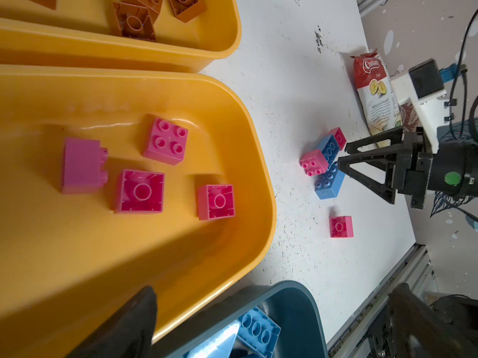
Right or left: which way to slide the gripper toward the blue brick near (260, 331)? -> Left
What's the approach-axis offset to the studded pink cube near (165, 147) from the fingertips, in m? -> About 0.137 metres
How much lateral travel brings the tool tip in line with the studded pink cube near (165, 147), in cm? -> Left 9.6 centimetres
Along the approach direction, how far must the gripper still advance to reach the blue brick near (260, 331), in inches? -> About 3.5 inches
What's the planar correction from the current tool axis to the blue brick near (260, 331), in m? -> Left 0.012 metres and down 0.180 metres
